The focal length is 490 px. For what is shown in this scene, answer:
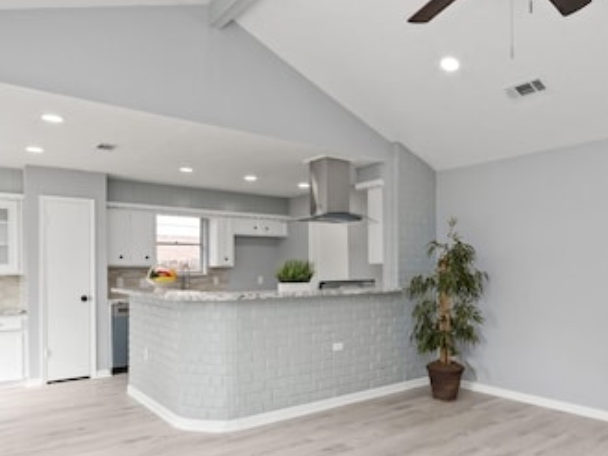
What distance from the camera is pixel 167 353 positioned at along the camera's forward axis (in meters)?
4.35

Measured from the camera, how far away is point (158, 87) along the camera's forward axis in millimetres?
3924

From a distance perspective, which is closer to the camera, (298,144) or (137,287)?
(298,144)

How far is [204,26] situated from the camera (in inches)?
163

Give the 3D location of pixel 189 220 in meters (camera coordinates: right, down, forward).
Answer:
(-1.65, -0.08, 7.42)

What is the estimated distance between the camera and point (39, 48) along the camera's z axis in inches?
139

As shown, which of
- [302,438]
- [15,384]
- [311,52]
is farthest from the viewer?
[15,384]

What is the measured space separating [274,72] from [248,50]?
0.29 m

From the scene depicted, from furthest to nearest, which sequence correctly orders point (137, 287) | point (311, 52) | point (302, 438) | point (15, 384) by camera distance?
point (137, 287) > point (15, 384) > point (311, 52) > point (302, 438)

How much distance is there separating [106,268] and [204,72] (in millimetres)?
3104

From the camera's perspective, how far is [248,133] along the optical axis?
438cm

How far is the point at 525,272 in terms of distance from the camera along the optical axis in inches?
182

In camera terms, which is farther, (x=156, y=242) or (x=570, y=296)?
(x=156, y=242)

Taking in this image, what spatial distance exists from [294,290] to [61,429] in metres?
2.20

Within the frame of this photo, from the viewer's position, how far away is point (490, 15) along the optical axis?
335 centimetres

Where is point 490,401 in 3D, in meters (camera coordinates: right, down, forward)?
(1.82, 1.69, 4.53)

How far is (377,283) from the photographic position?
216 inches

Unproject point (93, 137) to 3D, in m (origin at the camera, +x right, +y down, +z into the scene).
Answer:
(-1.85, -0.78, 4.62)

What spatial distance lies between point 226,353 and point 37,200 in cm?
320

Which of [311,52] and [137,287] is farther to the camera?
[137,287]

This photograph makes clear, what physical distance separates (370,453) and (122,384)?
334cm

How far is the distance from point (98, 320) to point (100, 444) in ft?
8.48

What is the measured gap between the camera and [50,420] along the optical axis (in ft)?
14.1
